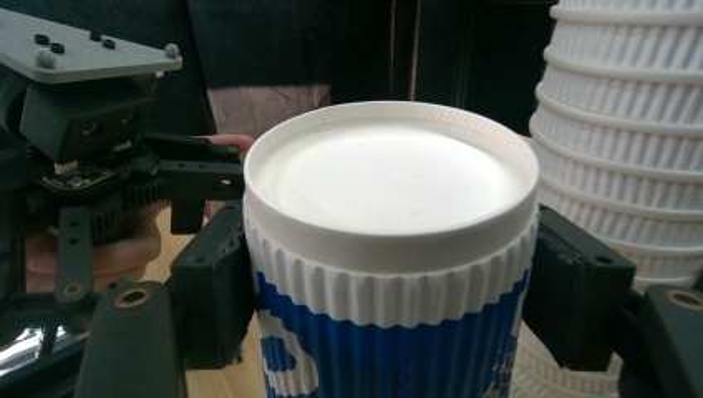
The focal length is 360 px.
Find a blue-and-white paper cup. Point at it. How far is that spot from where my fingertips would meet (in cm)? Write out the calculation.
Where the fingertips would meet: at (379, 226), depth ~ 11.2 cm
Blue-and-white paper cup: at (392, 204), depth ~ 6.8 cm
Ahead = object depth - fingertip depth = 6.8 - 11.2 = -4.4 cm
Right of the fingertips ~ -0.1 cm
Down from the fingertips ~ -0.7 cm
Straight-line distance = sqrt(ahead**2 + right**2 + down**2) = sqrt((-4.4)**2 + (-0.1)**2 + (-0.7)**2) = 4.5 cm
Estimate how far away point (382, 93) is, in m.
1.507
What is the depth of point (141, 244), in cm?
19.5
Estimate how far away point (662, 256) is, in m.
0.127
